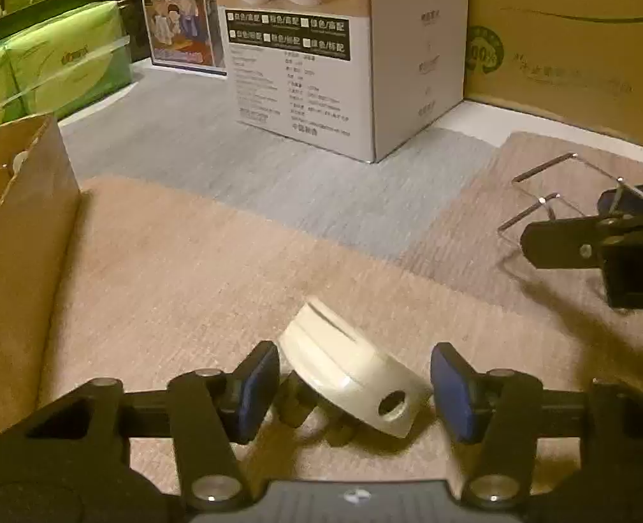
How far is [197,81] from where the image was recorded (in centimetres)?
43.1

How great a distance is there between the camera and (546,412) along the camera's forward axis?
8.7cm

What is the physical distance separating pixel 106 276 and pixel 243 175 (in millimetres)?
108

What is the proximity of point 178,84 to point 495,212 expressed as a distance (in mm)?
337

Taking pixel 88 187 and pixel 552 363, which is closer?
pixel 552 363

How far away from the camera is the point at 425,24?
0.888 ft

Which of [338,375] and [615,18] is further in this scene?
[615,18]

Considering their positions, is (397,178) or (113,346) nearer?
(113,346)

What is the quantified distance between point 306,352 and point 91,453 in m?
0.07

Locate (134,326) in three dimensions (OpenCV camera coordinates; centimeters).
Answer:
(-8.4, 3.0, 20.1)

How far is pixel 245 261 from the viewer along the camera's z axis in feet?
0.75

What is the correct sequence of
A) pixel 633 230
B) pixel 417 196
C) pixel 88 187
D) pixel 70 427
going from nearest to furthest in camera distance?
pixel 70 427, pixel 633 230, pixel 417 196, pixel 88 187

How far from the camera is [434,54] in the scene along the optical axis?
0.30 metres

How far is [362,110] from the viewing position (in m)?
0.27

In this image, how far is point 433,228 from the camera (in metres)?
0.24

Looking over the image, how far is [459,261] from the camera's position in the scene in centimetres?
21.8

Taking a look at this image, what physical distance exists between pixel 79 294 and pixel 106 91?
0.992 ft

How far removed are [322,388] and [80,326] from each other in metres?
0.14

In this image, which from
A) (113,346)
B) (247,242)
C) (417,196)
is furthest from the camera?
(417,196)

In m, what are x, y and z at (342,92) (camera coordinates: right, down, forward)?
(0.012, -0.100, 0.270)

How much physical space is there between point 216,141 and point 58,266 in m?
0.15

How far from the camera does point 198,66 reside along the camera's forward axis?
45.4 cm

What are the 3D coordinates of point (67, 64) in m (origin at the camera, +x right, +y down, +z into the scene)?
(-0.248, -0.183, 0.382)
